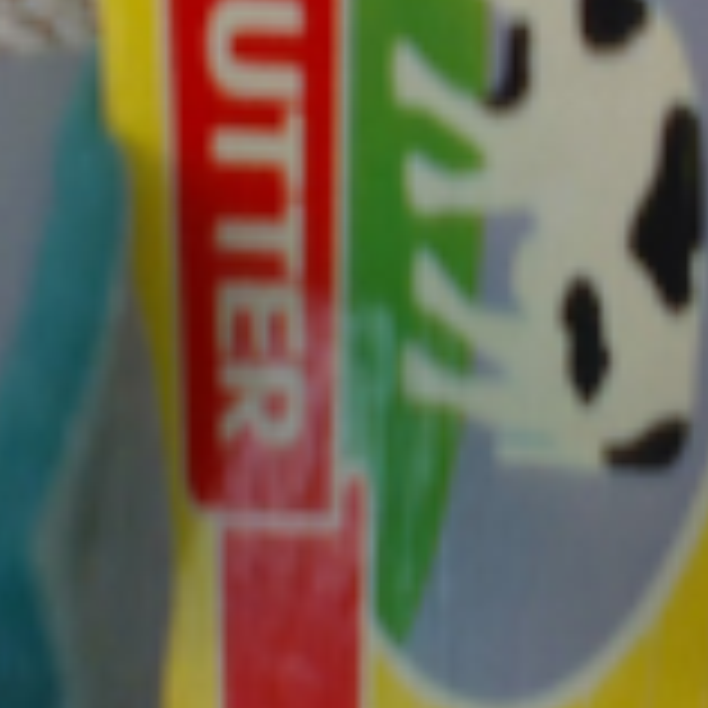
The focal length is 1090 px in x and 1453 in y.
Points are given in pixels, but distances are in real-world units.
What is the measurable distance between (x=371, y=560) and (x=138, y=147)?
0.95 inches

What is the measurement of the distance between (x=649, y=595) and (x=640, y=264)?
1.7 cm

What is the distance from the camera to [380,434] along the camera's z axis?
68 millimetres

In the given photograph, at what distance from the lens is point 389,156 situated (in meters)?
0.063

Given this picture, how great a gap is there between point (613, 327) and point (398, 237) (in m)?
0.013

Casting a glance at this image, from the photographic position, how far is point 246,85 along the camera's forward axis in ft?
0.205

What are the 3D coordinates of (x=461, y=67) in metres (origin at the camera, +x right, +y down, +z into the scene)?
(0.006, -0.012, 0.062)

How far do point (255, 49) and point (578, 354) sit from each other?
0.023m

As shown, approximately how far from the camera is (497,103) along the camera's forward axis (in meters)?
0.062

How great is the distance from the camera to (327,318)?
6.6cm

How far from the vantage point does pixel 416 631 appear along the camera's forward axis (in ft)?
0.233

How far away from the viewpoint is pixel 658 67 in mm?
61

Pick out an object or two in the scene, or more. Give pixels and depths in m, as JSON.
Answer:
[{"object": "yellow flat packet", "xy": [452, 425], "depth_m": 0.067}]

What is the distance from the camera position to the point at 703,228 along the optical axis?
6.3 cm

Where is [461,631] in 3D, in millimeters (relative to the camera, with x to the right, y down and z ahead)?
(7, 14, 71)
